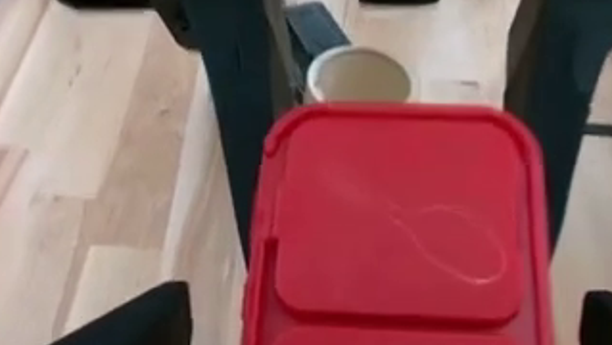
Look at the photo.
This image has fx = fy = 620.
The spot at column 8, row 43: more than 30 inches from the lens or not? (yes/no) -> No
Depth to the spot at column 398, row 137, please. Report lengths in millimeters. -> 103 millimeters
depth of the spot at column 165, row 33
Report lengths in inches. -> 20.3 inches
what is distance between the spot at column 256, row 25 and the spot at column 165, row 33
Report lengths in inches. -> 16.4 inches
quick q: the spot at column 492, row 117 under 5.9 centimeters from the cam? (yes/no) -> No
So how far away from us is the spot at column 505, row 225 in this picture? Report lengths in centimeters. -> 9.3 centimeters
